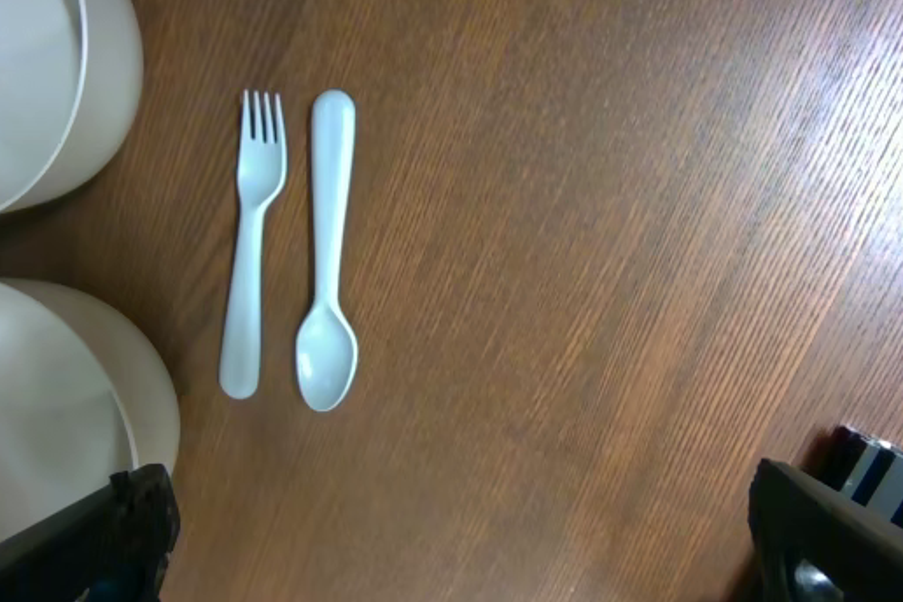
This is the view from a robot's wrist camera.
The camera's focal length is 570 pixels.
If the gripper moves left in the camera's view, relative to the fork at (261, 174) is it heading toward it or away from it?

toward it

Suppose the image is a map with north at the top. Is the fork at (261, 174) north of the white spoon at (326, 340)?

yes

To set a cup down as far from the fork at (261, 174) as possible, which side of the image should it go on, left or right?

right

